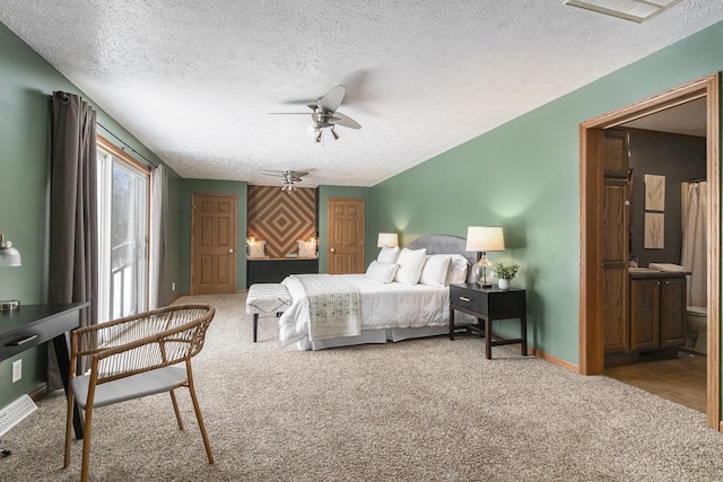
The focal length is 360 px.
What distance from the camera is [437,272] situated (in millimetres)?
4539

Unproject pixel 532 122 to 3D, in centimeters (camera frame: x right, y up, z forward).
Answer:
(172, 119, 366)

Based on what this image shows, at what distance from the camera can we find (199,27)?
2199 millimetres

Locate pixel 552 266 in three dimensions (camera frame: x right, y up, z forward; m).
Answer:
(1.82, -0.25, 3.47)

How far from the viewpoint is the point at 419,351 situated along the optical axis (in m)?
3.78

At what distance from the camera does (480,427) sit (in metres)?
2.23

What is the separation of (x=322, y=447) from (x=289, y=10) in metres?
2.44

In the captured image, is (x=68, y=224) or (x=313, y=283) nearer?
(x=68, y=224)

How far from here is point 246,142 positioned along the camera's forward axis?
4840 millimetres

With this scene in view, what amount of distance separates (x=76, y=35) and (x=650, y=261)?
5.75 meters

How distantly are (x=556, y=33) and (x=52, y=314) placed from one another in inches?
129

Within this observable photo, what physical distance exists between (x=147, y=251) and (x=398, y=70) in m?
4.68

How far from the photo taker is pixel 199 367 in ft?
10.7

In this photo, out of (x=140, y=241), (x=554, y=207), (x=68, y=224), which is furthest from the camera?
(x=140, y=241)

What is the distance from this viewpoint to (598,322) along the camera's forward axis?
3.17m

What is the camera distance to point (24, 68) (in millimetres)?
2408

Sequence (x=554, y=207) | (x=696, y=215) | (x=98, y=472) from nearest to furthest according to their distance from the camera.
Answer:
(x=98, y=472), (x=554, y=207), (x=696, y=215)

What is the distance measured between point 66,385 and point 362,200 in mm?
7184

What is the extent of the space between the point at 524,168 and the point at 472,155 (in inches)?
38.4

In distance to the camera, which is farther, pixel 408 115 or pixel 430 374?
pixel 408 115

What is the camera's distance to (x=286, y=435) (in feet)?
7.02

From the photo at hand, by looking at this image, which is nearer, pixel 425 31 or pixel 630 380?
pixel 425 31

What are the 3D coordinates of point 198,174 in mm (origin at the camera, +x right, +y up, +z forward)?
(-3212, 1312, 7176)
